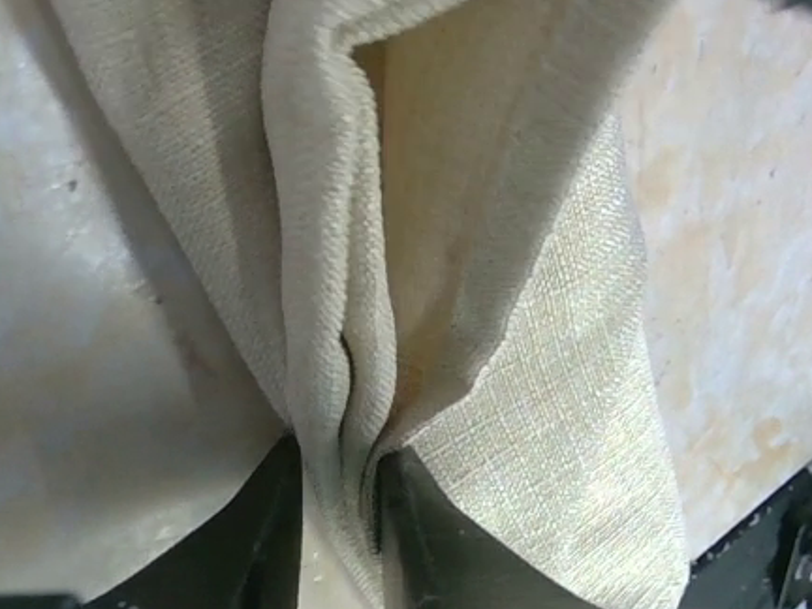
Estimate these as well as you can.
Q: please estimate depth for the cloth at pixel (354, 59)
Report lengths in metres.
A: 0.114 meters
